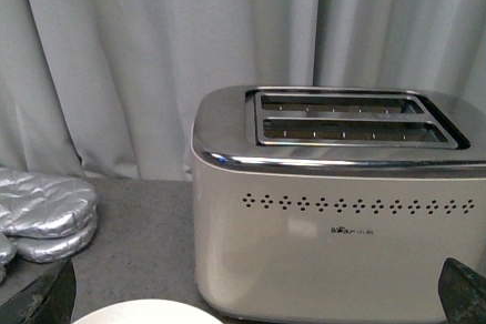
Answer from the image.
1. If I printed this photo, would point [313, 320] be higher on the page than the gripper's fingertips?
no
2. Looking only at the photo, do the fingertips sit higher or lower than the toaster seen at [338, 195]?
lower
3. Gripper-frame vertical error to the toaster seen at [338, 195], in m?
down 0.104
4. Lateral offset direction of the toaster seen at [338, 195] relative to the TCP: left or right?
right
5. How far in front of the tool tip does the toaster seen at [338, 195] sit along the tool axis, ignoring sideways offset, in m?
0.189
